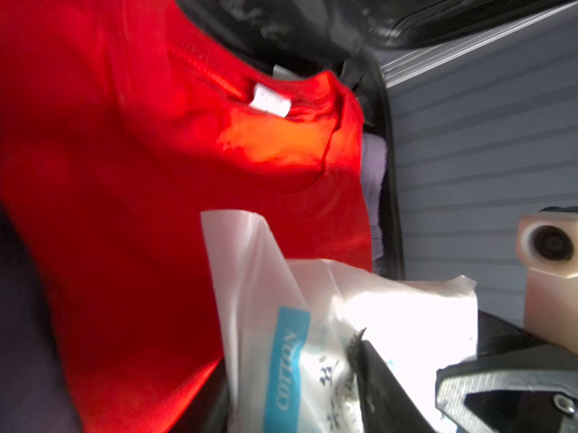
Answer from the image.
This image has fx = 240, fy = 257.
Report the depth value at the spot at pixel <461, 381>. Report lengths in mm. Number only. 112
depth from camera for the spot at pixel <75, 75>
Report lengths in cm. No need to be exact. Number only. 9
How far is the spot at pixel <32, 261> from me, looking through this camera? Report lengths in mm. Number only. 93
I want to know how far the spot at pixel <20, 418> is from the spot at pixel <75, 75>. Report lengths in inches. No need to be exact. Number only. 4
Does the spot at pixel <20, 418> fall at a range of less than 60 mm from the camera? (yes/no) no
